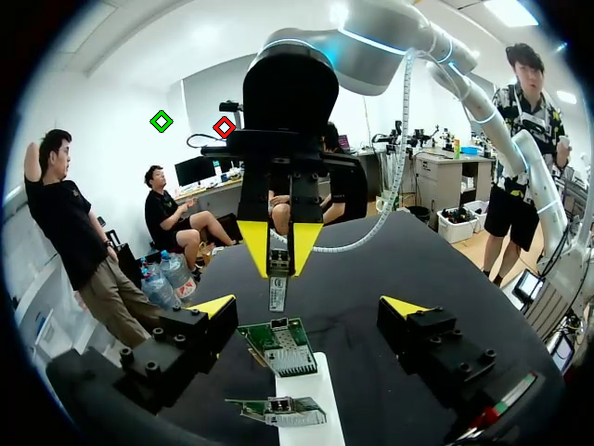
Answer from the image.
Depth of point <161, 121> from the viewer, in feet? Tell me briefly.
Estimated at 7 feet.

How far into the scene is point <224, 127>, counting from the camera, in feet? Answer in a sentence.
The depth is 8 feet.

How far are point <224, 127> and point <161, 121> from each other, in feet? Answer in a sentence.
My estimate is 3 feet.

